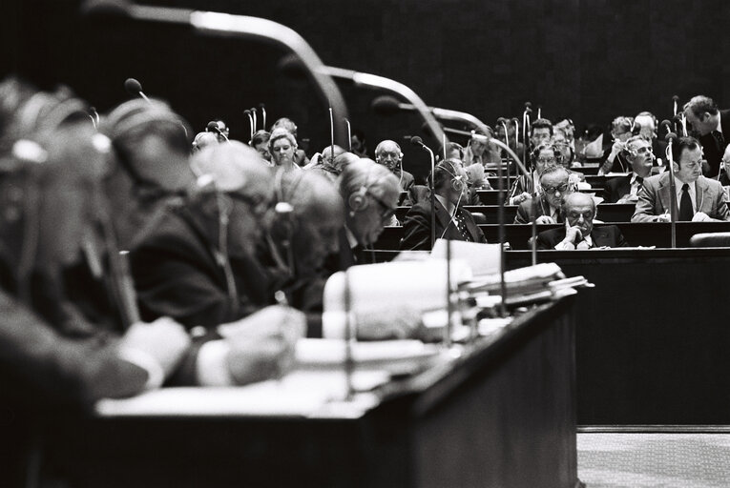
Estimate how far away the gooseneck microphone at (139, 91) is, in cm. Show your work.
Opposite edges: (123, 86), (151, 99)
Real span parallel to the image plane ≈ 13.3 cm
Span in the image = √((151 - 123)² + (99 - 86)²) = 31 px
Focal length ≈ 1990 px
Distance from the camera = focal length · real span / span in the image = 1990 · 13.3 / 31 = 853.8 cm
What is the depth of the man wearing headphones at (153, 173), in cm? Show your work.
Opposite edges: (123, 102), (142, 240)
Real span parallel to the image plane ≈ 26.7 cm
Span in the image = √((142 - 123)² + (240 - 102)²) = 139 px
Distance from the camera = focal length · real span / span in the image = 1990 · 26.7 / 139 = 382.3 cm
